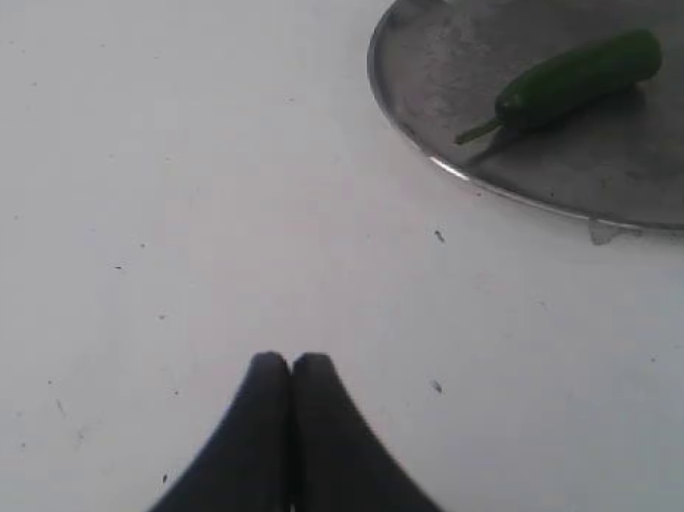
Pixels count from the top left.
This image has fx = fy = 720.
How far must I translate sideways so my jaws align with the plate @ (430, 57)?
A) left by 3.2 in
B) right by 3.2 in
B
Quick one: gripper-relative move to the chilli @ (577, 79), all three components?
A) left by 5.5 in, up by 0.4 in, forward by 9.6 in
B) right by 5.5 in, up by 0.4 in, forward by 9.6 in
B
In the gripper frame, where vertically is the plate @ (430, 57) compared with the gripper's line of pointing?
up by 0.4 in
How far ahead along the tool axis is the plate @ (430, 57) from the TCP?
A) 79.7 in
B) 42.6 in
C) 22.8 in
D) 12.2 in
D
